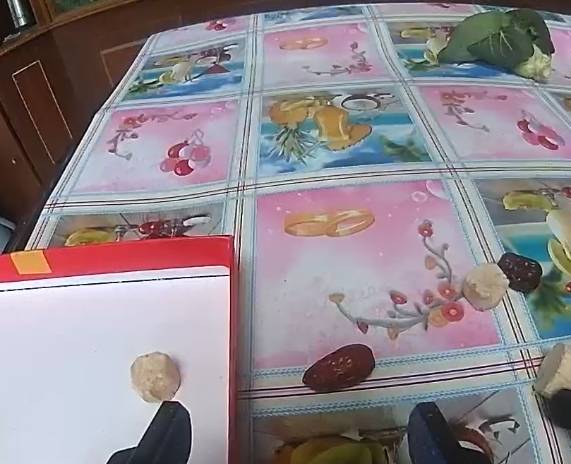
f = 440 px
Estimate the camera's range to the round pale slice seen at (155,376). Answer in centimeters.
I'd say 17.7 cm.
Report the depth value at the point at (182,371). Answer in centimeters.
The camera is 19.3 cm from the point at (182,371).
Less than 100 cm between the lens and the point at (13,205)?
No
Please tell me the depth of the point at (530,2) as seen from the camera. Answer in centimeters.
Estimated at 104.8 cm.
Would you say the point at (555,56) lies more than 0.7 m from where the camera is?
No
